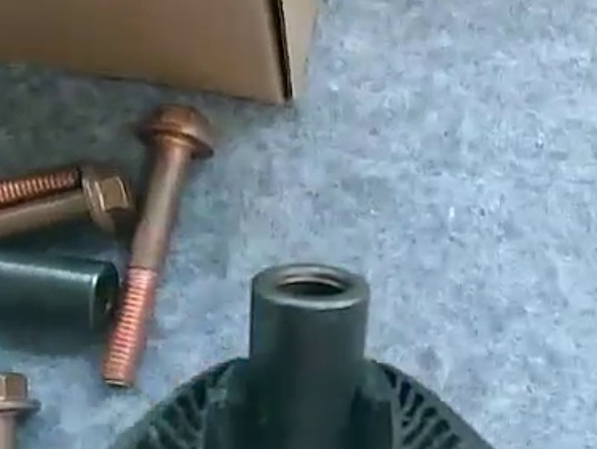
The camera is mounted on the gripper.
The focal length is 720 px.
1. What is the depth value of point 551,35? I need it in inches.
8.4
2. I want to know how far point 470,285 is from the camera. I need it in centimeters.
19.0
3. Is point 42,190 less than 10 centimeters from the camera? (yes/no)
No.
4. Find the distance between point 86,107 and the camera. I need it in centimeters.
21.8
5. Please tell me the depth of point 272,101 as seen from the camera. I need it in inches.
8.2
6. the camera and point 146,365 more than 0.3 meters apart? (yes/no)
No.
